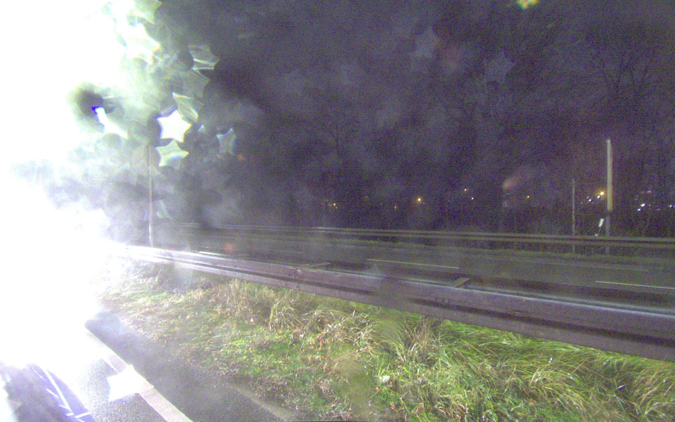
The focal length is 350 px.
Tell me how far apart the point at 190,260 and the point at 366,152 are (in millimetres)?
29924

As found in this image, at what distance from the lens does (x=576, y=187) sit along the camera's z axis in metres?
11.9

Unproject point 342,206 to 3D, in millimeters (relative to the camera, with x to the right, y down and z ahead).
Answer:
(1504, -488, 49444)

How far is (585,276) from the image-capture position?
1107 centimetres

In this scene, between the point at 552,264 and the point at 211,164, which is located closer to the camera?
the point at 552,264

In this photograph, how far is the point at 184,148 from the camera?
238ft

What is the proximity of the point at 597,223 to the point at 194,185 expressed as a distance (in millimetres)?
32942

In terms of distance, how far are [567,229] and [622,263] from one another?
8.50 ft

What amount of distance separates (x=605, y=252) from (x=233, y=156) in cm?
4439

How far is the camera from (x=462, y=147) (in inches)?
1048

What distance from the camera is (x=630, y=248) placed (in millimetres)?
11737

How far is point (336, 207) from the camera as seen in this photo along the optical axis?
1857 inches

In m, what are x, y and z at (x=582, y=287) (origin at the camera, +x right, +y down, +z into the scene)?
(7.92, 2.41, 11.13)

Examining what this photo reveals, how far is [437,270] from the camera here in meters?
8.83

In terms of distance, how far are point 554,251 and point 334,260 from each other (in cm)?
783

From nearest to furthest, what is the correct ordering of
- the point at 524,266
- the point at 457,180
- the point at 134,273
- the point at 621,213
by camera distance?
1. the point at 134,273
2. the point at 524,266
3. the point at 621,213
4. the point at 457,180

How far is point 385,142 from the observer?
32.9 metres

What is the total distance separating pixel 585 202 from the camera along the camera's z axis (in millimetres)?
11820

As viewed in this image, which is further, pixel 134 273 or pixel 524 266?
pixel 524 266

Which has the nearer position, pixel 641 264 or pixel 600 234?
pixel 641 264

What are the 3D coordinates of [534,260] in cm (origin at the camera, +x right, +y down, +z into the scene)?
(671, 161, 1162)

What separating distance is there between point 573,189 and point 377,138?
73.3 feet

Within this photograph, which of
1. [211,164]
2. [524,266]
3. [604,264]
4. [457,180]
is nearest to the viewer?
[524,266]
